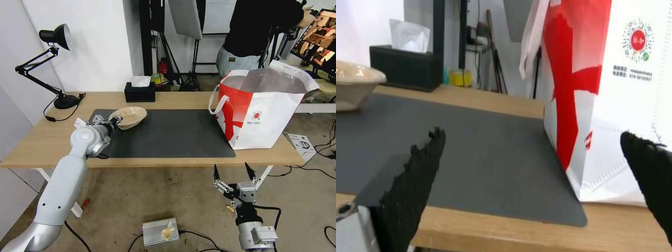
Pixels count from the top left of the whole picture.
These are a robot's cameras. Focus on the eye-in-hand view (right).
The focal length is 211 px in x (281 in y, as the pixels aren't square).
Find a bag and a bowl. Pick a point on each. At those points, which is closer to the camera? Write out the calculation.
Bag: pixel (636, 80), depth ≈ 31.7 cm
Bowl: pixel (337, 85), depth ≈ 43.9 cm
Depths: 31.7 < 43.9
Closer to the camera: bag
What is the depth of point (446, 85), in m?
0.863
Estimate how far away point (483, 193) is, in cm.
36.0
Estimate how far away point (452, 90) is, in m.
0.826
